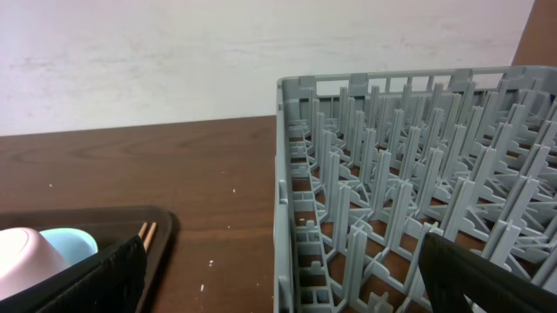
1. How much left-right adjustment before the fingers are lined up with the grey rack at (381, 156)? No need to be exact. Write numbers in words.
eleven centimetres right
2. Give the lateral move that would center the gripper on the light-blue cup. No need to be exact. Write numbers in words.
twenty centimetres left
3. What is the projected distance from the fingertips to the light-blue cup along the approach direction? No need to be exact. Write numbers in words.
fourteen centimetres
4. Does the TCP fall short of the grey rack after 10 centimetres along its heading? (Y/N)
Y
